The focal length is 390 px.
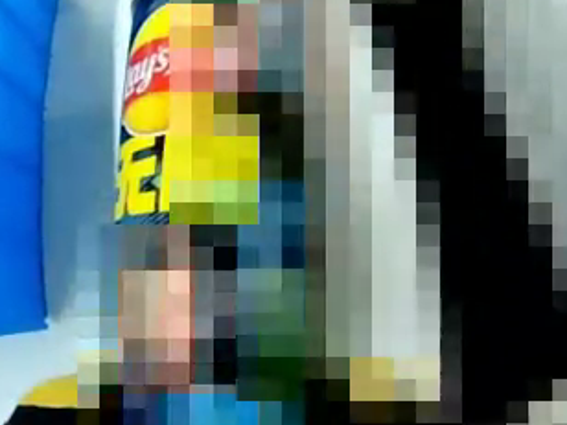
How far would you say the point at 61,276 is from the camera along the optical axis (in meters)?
0.150

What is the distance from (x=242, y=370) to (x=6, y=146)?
0.419 feet

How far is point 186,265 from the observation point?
0.293 ft

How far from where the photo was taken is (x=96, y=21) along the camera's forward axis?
6.93 inches

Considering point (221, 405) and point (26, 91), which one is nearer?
point (221, 405)

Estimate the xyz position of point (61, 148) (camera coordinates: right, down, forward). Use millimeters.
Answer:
(-105, -30, 162)

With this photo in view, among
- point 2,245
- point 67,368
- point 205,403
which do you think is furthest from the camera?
point 67,368

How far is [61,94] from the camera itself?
0.549ft

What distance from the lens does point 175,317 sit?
0.086 m

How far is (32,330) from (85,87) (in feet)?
0.393

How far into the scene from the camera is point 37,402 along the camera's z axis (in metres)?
0.071

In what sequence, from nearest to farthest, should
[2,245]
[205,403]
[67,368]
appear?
[205,403], [2,245], [67,368]

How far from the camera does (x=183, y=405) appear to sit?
0.270 feet

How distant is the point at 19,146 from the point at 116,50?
0.071 metres

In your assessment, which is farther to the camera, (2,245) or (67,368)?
(67,368)

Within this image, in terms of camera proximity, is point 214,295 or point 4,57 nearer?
point 214,295

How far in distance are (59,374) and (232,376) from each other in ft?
0.356

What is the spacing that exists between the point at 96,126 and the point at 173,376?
5.10 inches

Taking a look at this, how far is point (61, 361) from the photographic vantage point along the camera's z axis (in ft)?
0.469

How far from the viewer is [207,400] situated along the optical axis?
0.083 metres

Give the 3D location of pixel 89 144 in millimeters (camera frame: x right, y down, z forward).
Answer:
(-90, -31, 162)

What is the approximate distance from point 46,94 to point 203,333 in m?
0.159

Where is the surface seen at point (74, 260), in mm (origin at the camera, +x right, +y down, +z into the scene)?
(-91, 22, 152)
